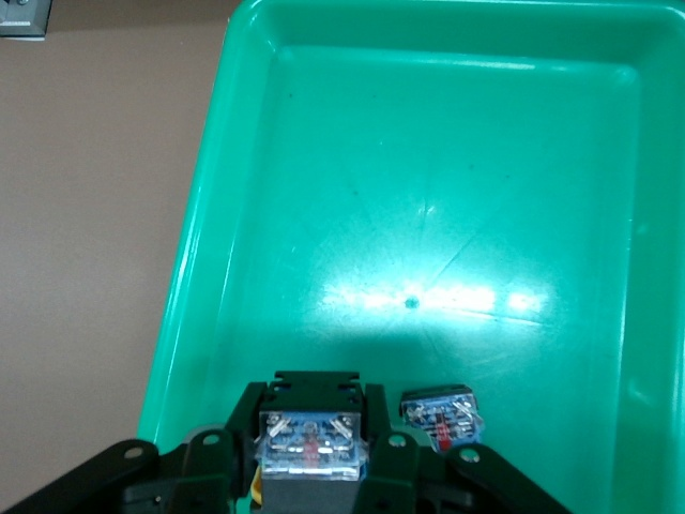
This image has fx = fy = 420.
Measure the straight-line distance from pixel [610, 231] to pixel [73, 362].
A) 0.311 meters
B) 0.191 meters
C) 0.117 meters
A
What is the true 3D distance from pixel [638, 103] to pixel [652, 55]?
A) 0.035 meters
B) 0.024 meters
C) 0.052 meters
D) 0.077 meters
B
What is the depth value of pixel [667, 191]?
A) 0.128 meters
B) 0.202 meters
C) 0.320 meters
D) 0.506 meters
B
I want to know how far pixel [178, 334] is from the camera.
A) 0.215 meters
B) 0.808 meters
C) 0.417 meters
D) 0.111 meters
A
